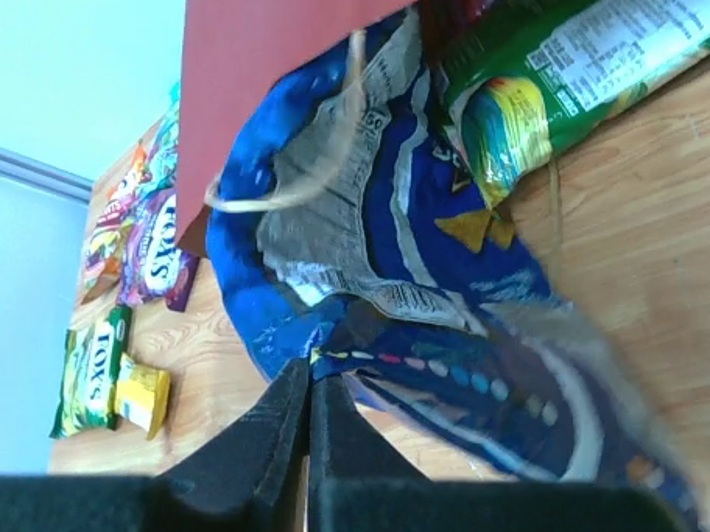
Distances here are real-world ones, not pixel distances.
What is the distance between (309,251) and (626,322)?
159 mm

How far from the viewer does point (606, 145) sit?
0.309 metres

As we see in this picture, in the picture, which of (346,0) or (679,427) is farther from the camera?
(346,0)

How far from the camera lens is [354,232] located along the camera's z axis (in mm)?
225

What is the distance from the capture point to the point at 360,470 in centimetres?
8.0

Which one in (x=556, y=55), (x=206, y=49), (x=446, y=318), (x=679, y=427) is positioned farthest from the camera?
(x=206, y=49)

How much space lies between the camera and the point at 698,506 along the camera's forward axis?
233 mm

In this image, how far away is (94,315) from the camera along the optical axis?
0.775 m

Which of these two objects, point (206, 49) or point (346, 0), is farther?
point (206, 49)

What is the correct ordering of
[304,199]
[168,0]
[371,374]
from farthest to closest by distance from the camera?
[168,0], [304,199], [371,374]

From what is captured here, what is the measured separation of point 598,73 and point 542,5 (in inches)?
2.43

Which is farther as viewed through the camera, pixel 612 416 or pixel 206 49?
pixel 206 49

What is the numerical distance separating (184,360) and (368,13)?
402 millimetres

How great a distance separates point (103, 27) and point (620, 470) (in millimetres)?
678

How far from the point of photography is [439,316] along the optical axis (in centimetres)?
19.0

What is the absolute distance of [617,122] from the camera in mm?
308

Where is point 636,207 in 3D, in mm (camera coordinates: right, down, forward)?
(132, -27, 288)

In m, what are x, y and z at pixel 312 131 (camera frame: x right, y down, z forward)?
(-0.017, -0.054, 0.246)

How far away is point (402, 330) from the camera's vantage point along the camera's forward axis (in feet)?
0.575

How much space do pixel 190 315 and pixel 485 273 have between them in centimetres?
37.3

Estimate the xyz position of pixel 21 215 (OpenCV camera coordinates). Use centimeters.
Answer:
(-49.7, -7.5, 88.7)

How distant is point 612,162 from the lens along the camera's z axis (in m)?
0.303

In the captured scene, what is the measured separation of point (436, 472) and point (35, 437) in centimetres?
69.7
